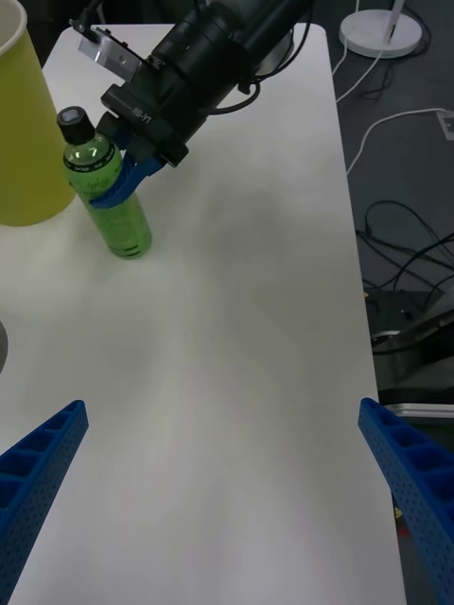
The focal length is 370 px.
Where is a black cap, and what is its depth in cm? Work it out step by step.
Pixel: (75, 125)
Edges: (62, 132), (88, 118)
Span in pixels = sqrt((88 - 62)^2 + (132 - 118)^2) = 30 px
True span: about 2.7 cm
Depth = focal length * true span / span in pixels = 370 * 2.7 / 30 = 33.3 cm
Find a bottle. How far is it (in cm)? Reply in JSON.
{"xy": [90, 163], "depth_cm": 35.8}
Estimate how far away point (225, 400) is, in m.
0.41
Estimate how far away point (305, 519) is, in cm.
34.9
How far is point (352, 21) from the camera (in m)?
2.11
